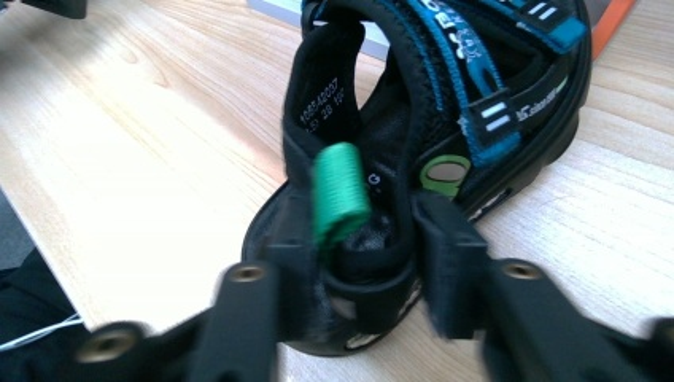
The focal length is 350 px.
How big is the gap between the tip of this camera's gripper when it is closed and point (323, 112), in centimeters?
3.6

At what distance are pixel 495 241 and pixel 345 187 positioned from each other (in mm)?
94

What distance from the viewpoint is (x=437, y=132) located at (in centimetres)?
8.9

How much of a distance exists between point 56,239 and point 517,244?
24.9 cm

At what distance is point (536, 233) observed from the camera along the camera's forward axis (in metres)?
0.143

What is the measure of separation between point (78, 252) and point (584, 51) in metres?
0.262

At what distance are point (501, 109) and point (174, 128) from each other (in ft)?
0.637

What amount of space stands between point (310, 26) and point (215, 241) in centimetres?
11.8

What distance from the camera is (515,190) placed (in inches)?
4.87

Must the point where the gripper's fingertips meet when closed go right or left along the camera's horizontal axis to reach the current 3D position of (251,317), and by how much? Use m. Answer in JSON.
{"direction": "left", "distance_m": 0.022}

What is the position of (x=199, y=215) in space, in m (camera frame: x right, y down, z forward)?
(-0.074, 0.013, 0.186)

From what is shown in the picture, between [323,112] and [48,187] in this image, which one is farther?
[48,187]

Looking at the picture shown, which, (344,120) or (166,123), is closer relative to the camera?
(344,120)

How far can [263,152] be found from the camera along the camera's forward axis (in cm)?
19.5

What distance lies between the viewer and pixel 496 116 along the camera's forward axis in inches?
4.19

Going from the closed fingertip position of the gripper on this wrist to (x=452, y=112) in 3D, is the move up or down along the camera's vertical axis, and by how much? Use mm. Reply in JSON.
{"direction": "up", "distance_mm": 27}

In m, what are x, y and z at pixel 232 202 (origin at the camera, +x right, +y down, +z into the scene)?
(-0.055, 0.007, 0.185)

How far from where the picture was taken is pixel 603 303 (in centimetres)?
12.7

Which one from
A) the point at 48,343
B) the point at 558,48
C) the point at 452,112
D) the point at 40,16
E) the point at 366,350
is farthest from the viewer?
the point at 40,16

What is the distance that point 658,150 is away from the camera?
0.146 metres

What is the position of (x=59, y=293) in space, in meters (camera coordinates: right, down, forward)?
(-0.212, 0.079, 0.263)

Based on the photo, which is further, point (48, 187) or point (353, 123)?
point (48, 187)

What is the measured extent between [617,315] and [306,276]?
123mm

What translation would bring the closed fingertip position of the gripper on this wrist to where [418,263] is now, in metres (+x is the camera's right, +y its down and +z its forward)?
(0.011, 0.011, -0.029)

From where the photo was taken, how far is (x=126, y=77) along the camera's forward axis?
10.17 inches

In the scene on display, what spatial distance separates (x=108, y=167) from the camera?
0.719ft

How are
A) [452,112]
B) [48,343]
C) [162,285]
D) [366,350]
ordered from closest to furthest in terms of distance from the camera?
1. [452,112]
2. [366,350]
3. [162,285]
4. [48,343]
